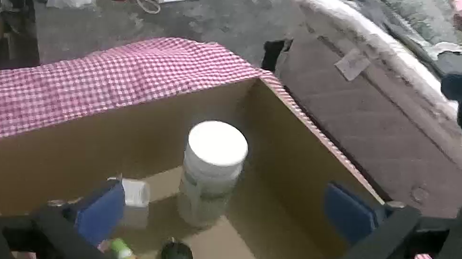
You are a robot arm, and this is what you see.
The real-world width of the white-lidded jar is close to 4.9 centimeters.
From the camera's viewpoint, the farther of the white-lidded jar and the cardboard box @ (275, 233) is the cardboard box.
The Euclidean distance from the cardboard box @ (275, 233) to the white-lidded jar @ (217, 147) measures 13.8 centimeters.
